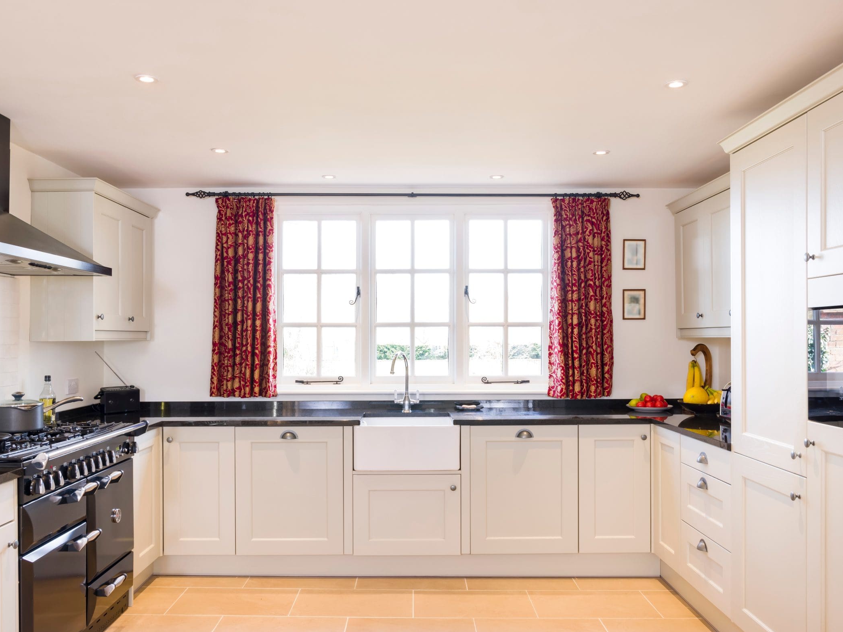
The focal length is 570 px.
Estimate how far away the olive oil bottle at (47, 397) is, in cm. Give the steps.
Edge pixels: (44, 377), (53, 419)
Real span ≈ 22.3 cm
Span in the image = √((53 − 44)² + (419 − 377)²) = 43 px
Depth = focal length × real span ÷ span in the image = 570 × 22.3 ÷ 43 = 295.6 cm
